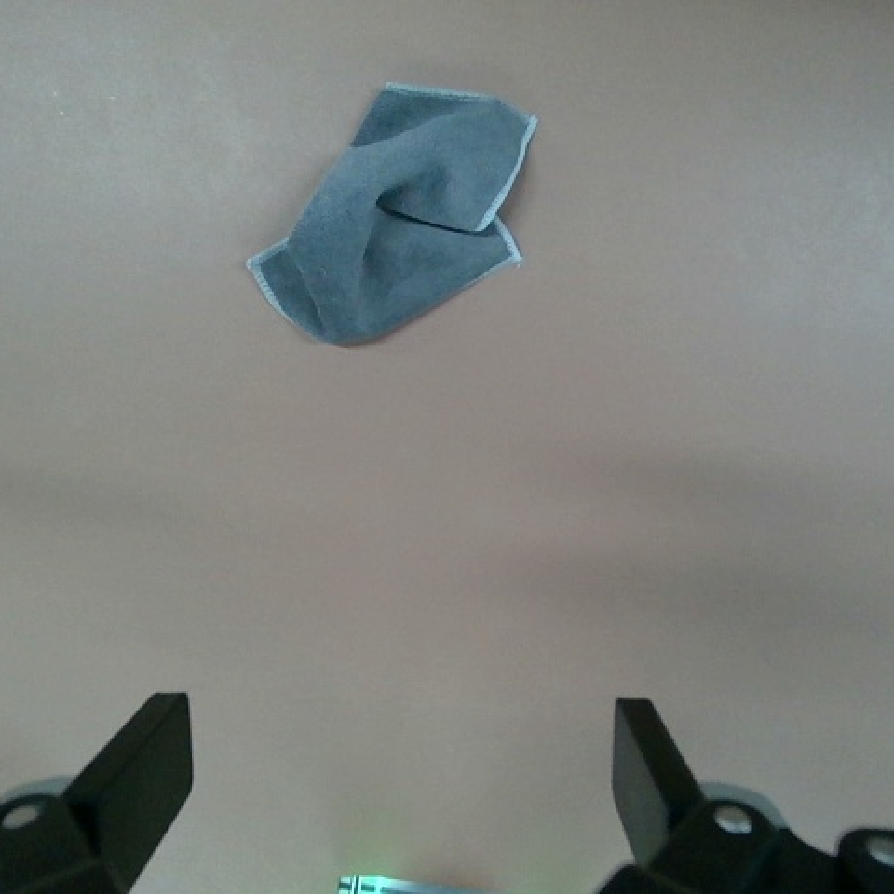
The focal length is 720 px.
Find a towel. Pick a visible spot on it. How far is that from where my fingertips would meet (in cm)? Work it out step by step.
Where the fingertips would meet: at (409, 712), depth: about 16.4 cm
Towel: at (401, 231), depth: about 51.6 cm
Ahead = object depth - fingertip depth = 51.6 - 16.4 = 35.2 cm
Right of the fingertips: about -2.9 cm
Down from the fingertips: about -21.6 cm
Straight-line distance = sqrt(ahead^2 + right^2 + down^2) = sqrt(35.2^2 + (-2.9)^2 + (-21.6)^2) = 41.4 cm
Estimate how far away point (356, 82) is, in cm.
51.0
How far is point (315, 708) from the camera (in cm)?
62.8
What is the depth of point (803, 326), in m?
0.55
